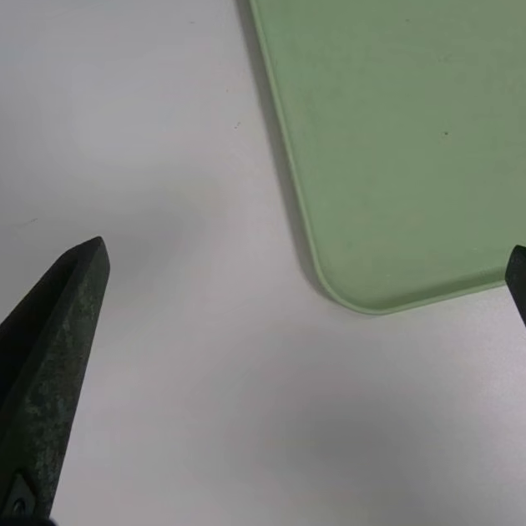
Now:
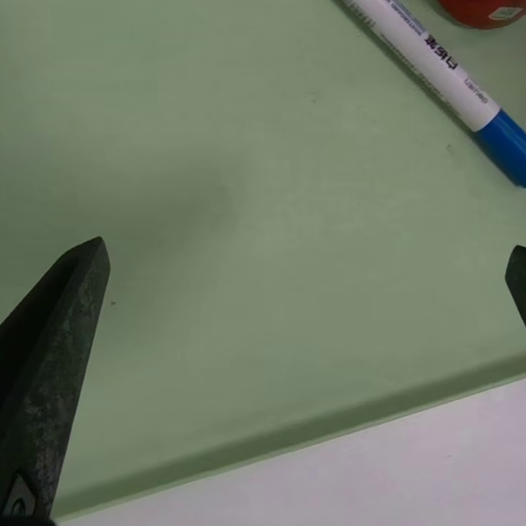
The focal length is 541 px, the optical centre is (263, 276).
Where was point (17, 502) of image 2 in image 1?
on the gripper
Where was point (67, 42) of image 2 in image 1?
out of view
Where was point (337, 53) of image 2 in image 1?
out of view
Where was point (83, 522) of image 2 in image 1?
[427, 315]
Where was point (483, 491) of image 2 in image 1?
out of view
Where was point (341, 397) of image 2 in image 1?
out of view
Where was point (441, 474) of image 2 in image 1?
out of view
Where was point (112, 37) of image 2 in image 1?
out of view
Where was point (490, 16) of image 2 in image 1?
out of view
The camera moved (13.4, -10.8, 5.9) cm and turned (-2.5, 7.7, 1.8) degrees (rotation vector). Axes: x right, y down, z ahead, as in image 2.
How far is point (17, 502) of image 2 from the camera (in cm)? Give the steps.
Same point in image 1: it moves with the camera, so can't triangulate
Estimated depth ~ 7.3 cm
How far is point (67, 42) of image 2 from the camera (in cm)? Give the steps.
Same point in image 1: out of view, so can't triangulate
Estimated depth ~ 23.3 cm
